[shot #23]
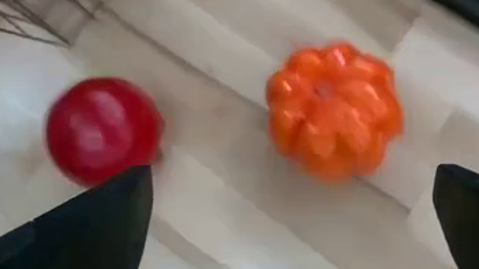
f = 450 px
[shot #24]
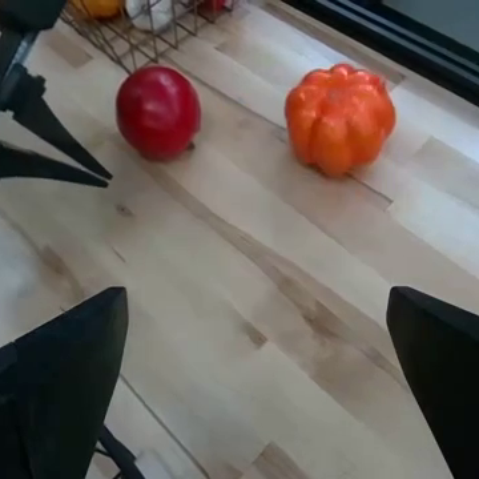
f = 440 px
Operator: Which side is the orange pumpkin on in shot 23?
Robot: Right
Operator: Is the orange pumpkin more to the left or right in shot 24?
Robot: Right
